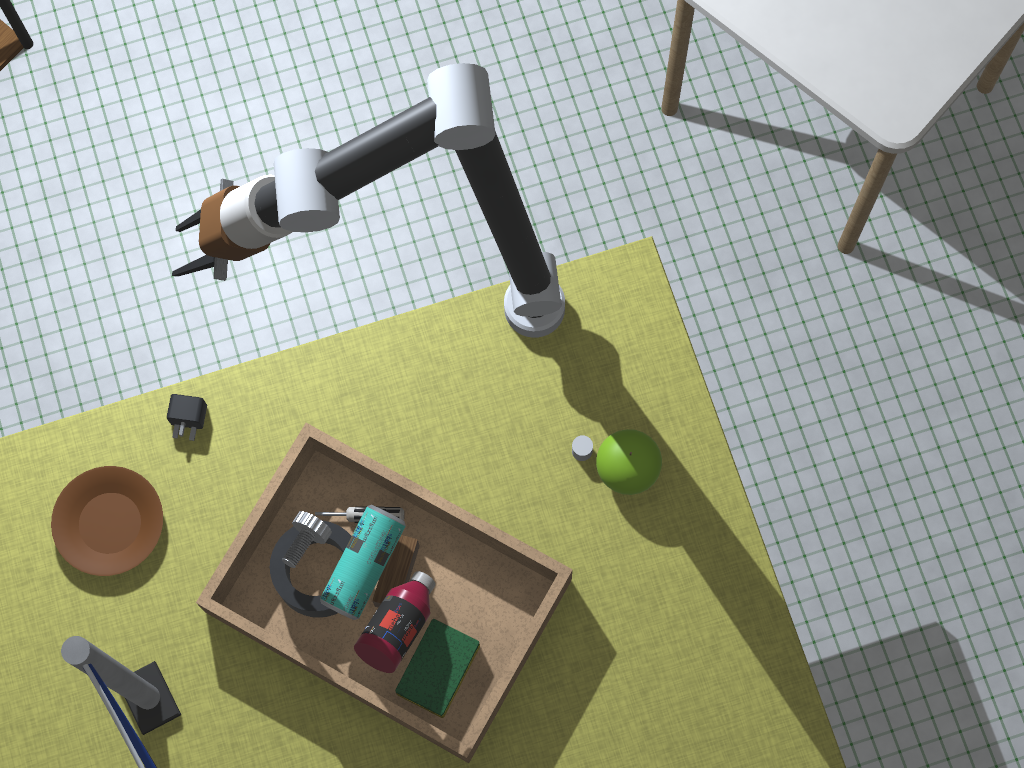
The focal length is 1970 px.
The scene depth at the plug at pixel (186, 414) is 8.2 feet.
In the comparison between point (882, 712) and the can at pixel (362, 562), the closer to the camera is the can at pixel (362, 562).
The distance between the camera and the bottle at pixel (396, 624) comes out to 7.7 feet.
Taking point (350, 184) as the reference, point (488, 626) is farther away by 1.7 feet.
